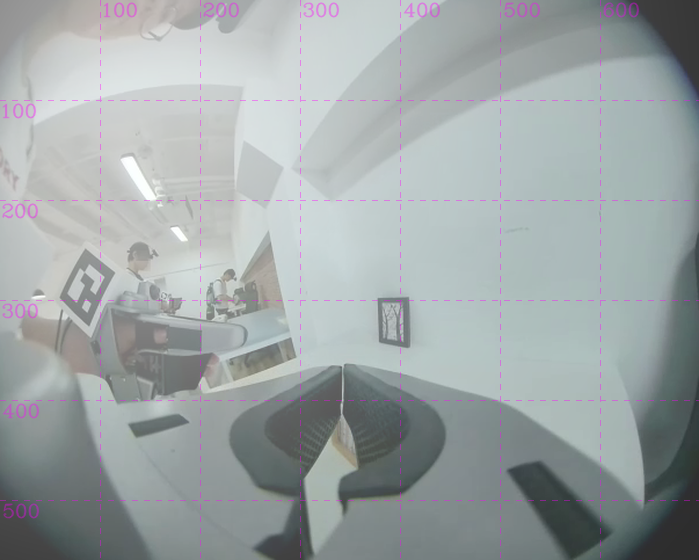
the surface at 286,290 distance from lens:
84 cm.
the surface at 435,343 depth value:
46 cm.
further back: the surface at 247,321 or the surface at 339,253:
The surface at 247,321.
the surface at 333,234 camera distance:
70 cm.
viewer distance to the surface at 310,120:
45 cm.
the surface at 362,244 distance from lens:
63 cm.
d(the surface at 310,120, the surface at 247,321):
157 cm.
